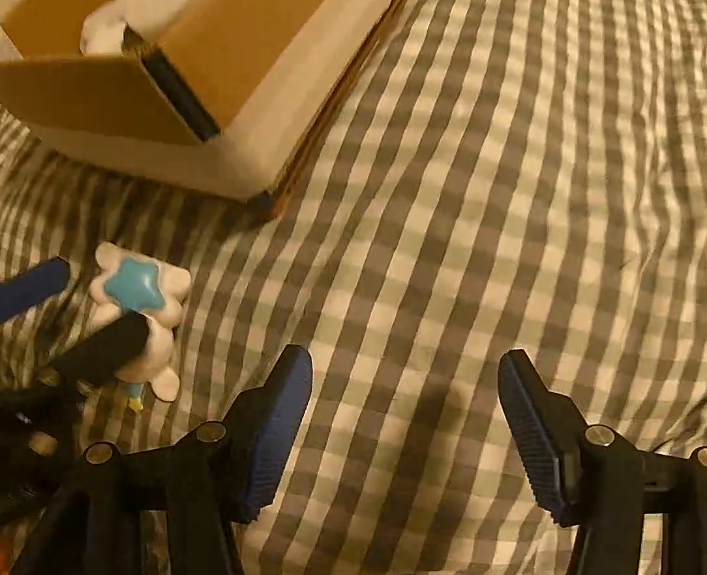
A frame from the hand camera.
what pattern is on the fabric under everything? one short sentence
The fabric has a checked pattern in dark grey-brown and cream.
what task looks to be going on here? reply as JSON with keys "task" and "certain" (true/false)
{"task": "probably picking up the white toy with the blue star and putting it in the cardboard box", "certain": false}
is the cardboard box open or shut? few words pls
Open at the top
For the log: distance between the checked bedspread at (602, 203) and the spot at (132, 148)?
~20.2 centimetres
